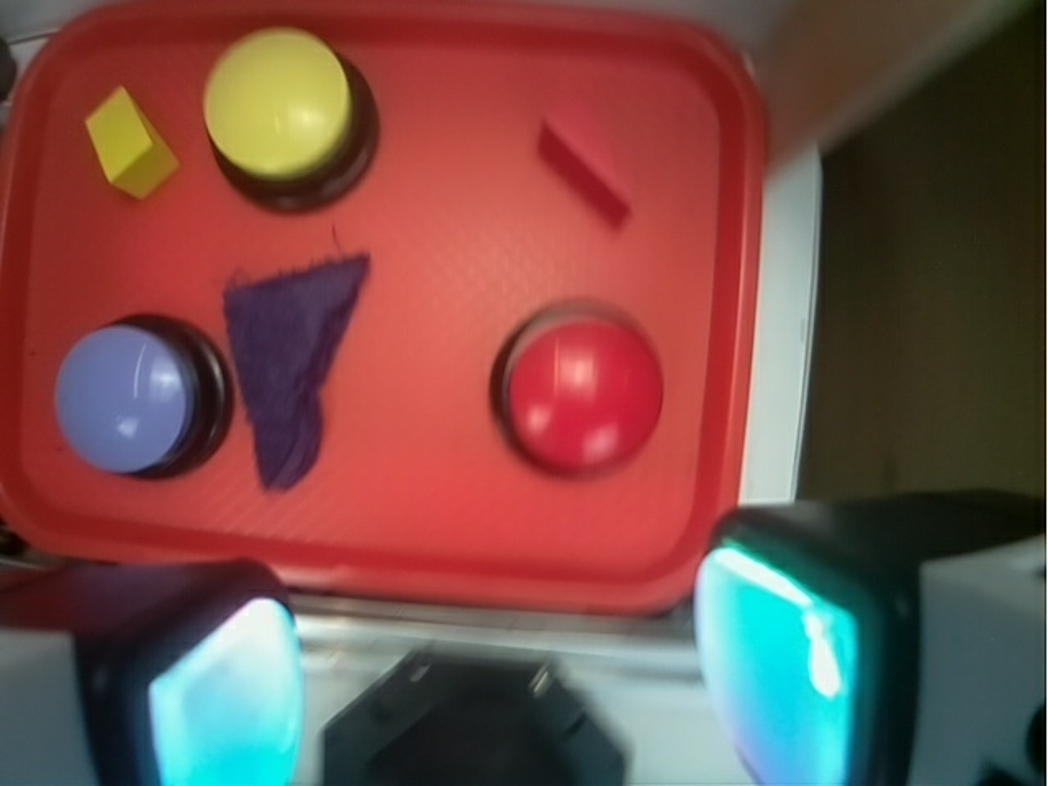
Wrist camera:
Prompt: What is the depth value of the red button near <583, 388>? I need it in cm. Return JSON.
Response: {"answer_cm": 25.1}

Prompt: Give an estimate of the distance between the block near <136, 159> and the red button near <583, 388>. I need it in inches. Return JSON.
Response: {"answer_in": 9.9}

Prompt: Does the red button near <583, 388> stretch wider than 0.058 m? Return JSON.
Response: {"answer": true}

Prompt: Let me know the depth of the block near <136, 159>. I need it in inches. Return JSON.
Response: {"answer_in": 10.2}

